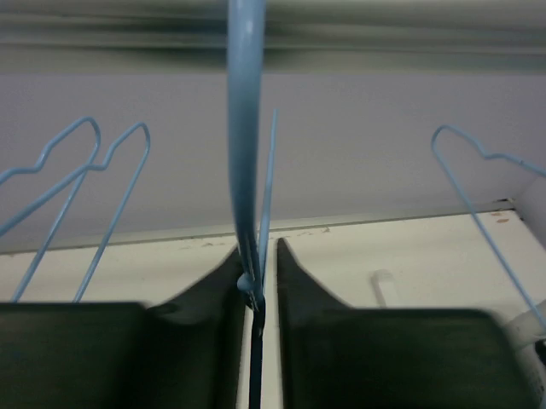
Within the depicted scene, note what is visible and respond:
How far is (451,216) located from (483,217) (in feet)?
0.239

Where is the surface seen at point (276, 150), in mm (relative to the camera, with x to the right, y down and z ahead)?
(-3, -92, 540)

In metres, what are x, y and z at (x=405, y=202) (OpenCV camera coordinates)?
(0.271, -0.010, 0.709)

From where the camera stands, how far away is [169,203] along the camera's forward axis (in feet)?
1.937

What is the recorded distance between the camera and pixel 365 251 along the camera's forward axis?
0.632 meters

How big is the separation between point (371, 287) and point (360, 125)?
1.502 feet

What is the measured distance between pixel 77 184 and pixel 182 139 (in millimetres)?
183

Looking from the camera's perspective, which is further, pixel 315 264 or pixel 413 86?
pixel 315 264

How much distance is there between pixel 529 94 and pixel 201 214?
0.600 m

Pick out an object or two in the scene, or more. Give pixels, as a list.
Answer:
- hanger (245, 170)

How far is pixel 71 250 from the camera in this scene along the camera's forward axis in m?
0.579

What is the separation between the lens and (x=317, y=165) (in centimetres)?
58.1

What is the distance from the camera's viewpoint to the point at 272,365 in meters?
0.485

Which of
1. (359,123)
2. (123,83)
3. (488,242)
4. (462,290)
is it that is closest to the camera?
(123,83)

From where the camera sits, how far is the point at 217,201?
23.92 inches

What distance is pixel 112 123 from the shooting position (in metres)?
0.453

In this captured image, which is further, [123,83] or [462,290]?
[462,290]

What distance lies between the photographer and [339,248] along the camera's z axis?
24.94 inches
